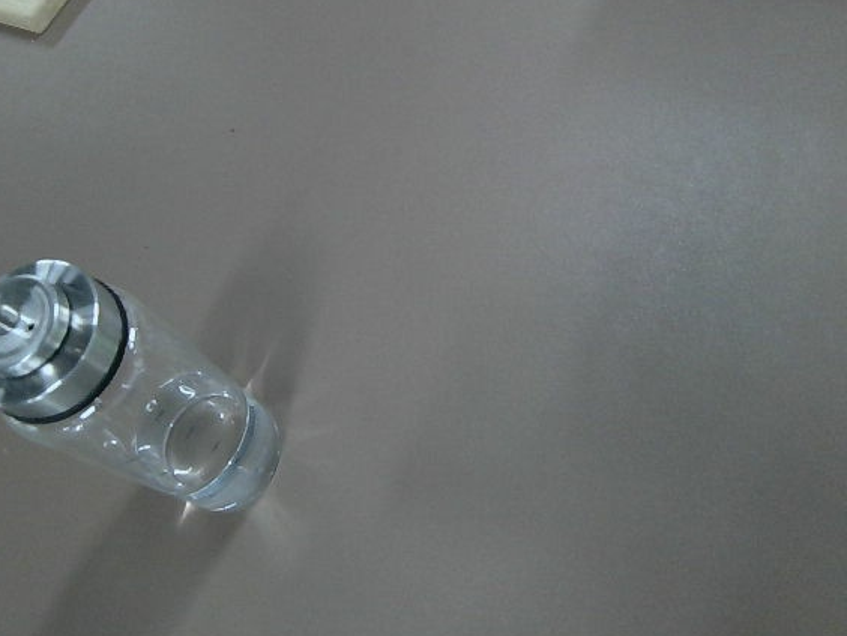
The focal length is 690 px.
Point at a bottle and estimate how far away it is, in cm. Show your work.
Location: (84, 373)
Edges: (40, 442), (117, 288)
Size in pixels = √((117 - 40)² + (442 - 288)²) = 172 px
Physical size ≈ 5.8 cm
Distance = focal length × physical size / size in pixels = 690 × 5.8 / 172 = 23.3 cm
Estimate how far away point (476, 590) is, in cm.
31.8
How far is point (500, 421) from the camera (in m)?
0.346
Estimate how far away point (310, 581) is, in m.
0.334
